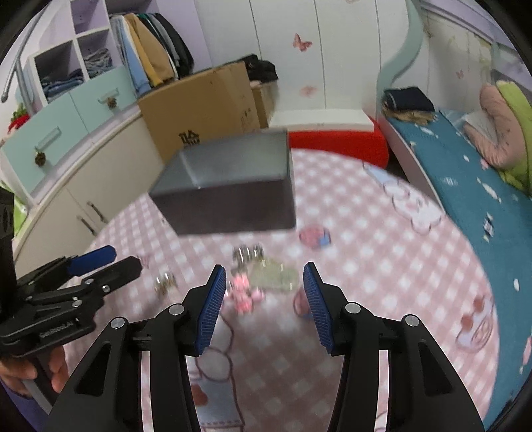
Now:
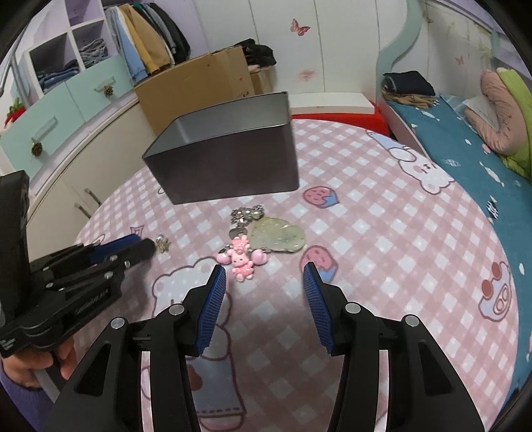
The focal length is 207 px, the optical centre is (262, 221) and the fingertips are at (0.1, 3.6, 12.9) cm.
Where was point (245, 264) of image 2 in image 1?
[245, 300]
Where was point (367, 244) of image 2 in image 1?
[355, 285]
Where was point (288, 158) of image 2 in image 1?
[285, 201]
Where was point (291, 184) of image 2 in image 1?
[288, 224]
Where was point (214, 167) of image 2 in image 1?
[217, 208]
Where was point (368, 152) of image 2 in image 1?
[363, 188]
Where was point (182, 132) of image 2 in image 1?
[188, 169]
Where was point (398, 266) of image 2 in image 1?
[381, 305]
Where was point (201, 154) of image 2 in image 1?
[207, 194]
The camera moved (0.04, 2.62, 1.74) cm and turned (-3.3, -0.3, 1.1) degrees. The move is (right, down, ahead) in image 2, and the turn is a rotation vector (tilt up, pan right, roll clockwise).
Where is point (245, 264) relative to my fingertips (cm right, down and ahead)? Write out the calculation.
Match in image 1: (245, 300)
Lens distortion: too large to triangulate
Depth ≈ 15.4 cm
Right of the camera = (x - centre x) * depth / focal length = (245 - 262) * 15.4 / 207 = -1.3 cm
Down from the camera = (y - centre y) * depth / focal length = (264 - 221) * 15.4 / 207 = 3.2 cm
Offset = (right, down, depth) - fingertips = (-1.3, 3.2, 15.4) - (0.1, 3.6, 12.9) = (-1.4, -0.4, 2.5) cm
Between the fingers? no
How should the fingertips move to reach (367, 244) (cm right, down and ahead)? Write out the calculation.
Match in image 1: (355, 285)
Lens distortion: too large to triangulate
Depth ≈ 14.3 cm
Right of the camera ≈ 8.1 cm
Down from the camera ≈ 1.8 cm
Offset = (right, down, depth) - fingertips = (8.1, 1.8, 14.3) - (0.1, 3.6, 12.9) = (8.0, -1.8, 1.4) cm
Between the fingers? no
